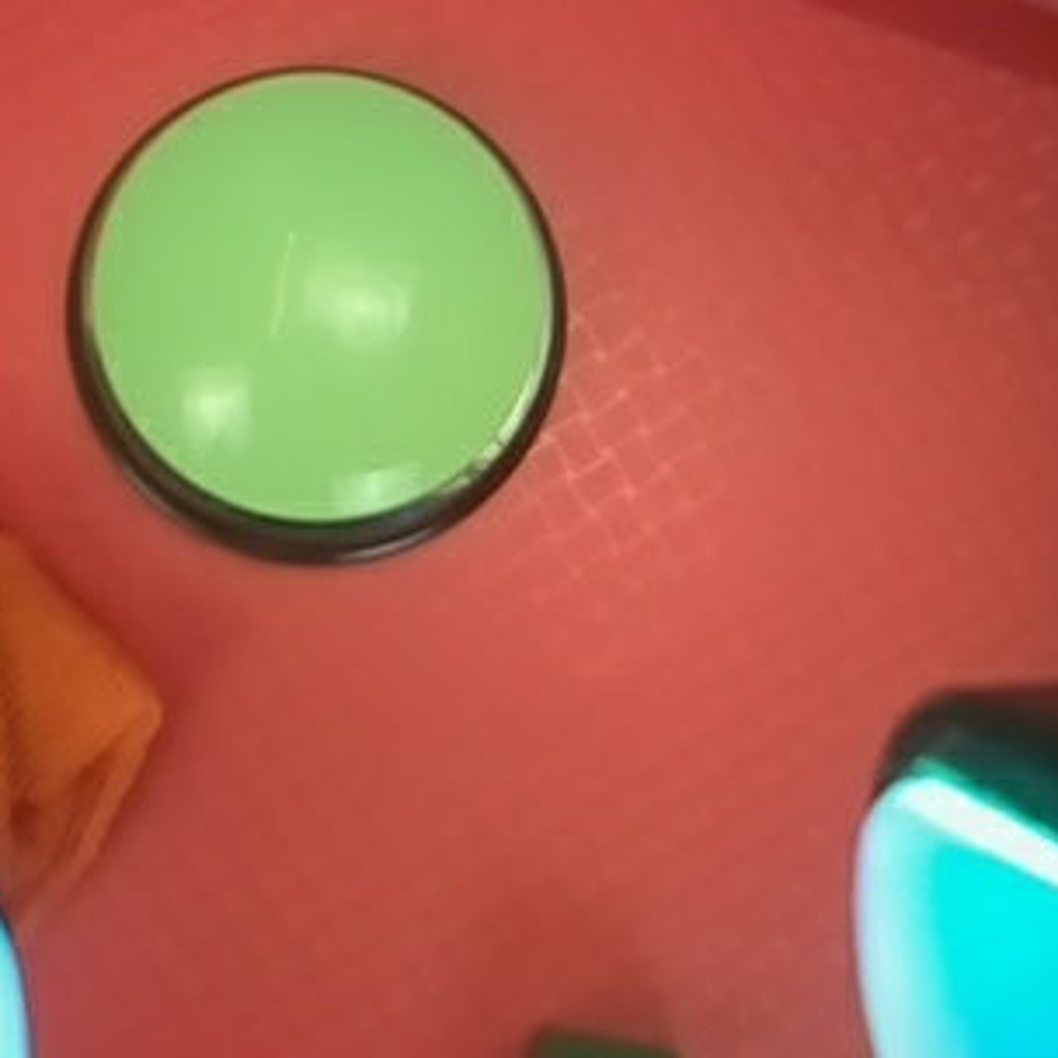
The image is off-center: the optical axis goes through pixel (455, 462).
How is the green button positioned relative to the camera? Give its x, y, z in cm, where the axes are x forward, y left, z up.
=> 17.8, 2.2, 2.7
